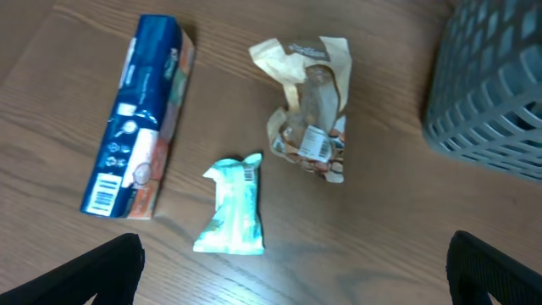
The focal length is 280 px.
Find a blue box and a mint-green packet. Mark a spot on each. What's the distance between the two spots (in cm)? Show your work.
Blue box: pixel (136, 127), depth ≈ 33.2 cm
Mint-green packet: pixel (233, 213), depth ≈ 33.3 cm
Gap across the image ≈ 15.6 cm
Depth gap = 33.3 − 33.2 = 0.1 cm
Distance = √(gap across the image² + depth gap²) = √(15.6² + 0.1²) = 15.6 cm
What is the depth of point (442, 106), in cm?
31.5
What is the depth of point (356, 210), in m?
0.37
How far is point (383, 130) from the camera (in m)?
0.39
